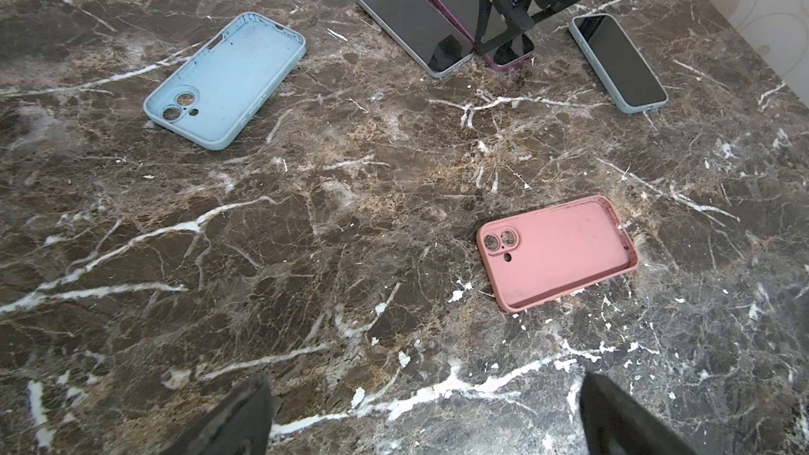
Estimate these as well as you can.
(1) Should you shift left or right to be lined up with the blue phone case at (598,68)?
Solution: The blue phone case at (598,68)? right.
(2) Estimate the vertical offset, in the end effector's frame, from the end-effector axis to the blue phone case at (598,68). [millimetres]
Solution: The up/down offset of the blue phone case at (598,68) from the tool axis, in the gripper's own frame, is 69 millimetres up.
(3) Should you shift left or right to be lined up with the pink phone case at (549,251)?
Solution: The pink phone case at (549,251)? right.
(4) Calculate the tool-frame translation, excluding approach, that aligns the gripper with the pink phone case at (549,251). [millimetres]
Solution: Move the gripper 116 millimetres to the right and 67 millimetres down.
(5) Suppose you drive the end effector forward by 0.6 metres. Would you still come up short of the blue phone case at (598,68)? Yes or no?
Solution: No.
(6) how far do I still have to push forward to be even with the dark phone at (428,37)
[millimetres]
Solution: 351 millimetres more.
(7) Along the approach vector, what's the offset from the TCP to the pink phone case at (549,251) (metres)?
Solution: Something like 0.182 metres.
